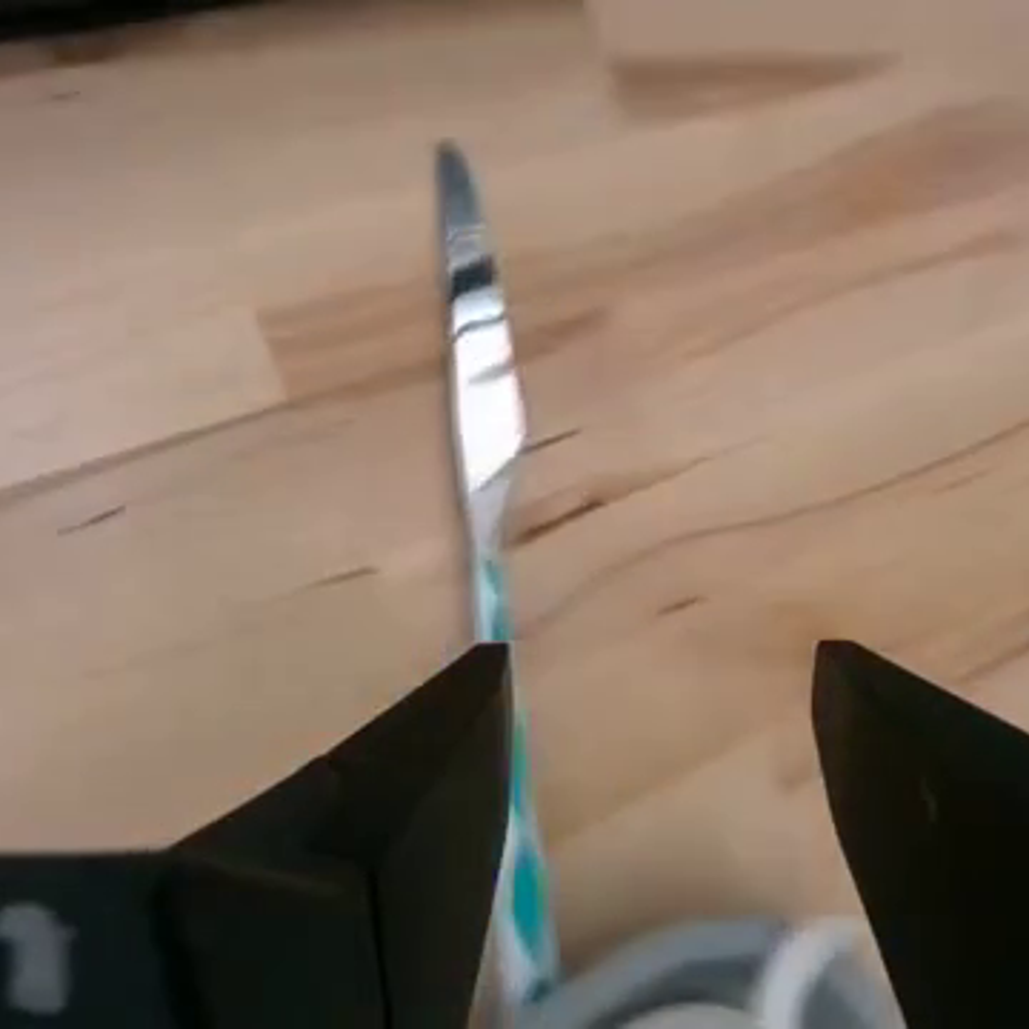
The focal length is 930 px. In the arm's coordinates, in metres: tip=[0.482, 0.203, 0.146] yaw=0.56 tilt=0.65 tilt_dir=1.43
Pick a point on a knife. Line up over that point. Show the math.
Knife: pixel (484, 430)
Going straight down, the gripper lands at: (396, 667)
Gap right in the image: about 0.020 m
Gap up in the image: about 0.060 m
Image right, in the arm's axes = (cos(yaw), sin(yaw)) = (cos(0.56), sin(0.56)) = (0.847, 0.531)
Image up, in the arm's axes = (-sin(yaw), cos(yaw)) = (-0.531, 0.847)
Move = gap right * image right + gap up * image up = 0.020 * (0.847, 0.531) + 0.060 * (-0.531, 0.847) = (-0.015, 0.061) m
Target = tip + move = (0.482, 0.203) + (-0.015, 0.061) = (0.467, 0.264) m
Distance to move = sqrt((-0.015)^2 + 0.061^2) = 0.063 m
Lined up to begin with (within 0.02 m)? 0.063 >= 0.02, so no
